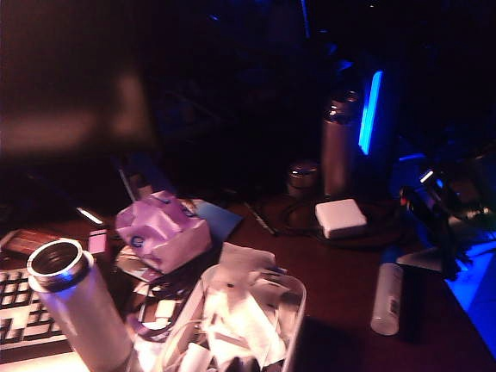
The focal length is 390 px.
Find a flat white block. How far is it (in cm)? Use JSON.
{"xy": [342, 218], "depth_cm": 73.4}
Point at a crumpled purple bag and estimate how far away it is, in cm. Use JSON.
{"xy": [161, 229], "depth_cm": 63.3}
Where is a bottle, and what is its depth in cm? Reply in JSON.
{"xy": [387, 298], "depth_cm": 58.3}
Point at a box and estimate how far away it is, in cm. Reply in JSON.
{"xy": [297, 322], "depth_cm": 50.5}
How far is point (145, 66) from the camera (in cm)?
67.4
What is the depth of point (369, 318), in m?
0.597
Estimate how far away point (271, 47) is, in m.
1.061
